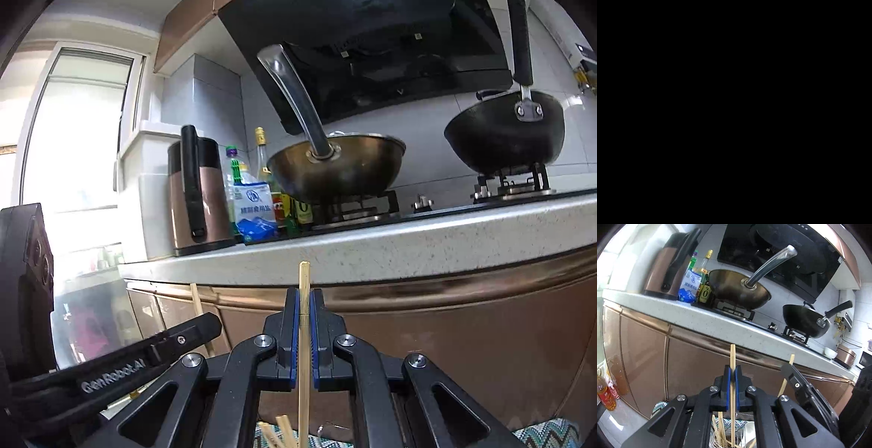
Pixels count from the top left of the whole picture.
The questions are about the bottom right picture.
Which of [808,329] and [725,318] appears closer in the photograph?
[725,318]

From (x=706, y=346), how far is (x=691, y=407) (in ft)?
0.61

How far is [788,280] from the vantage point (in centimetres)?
65.6

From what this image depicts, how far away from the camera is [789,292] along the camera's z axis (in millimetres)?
746

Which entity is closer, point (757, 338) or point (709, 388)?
point (709, 388)

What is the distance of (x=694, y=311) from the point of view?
21.3 centimetres

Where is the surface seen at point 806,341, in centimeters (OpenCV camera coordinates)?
(48.3, 1.2, 57.3)

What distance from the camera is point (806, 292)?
26.45 inches

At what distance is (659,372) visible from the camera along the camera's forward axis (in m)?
0.26

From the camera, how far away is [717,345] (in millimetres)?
241

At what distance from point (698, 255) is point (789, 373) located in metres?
0.98

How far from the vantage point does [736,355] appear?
9.81 inches

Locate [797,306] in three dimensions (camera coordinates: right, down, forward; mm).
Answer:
(315, -167, 435)

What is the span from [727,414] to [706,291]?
70.2cm

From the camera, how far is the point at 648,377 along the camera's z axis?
271 millimetres

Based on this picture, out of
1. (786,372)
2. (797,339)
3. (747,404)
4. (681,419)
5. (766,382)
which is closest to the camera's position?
(681,419)

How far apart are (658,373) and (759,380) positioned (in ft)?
1.03
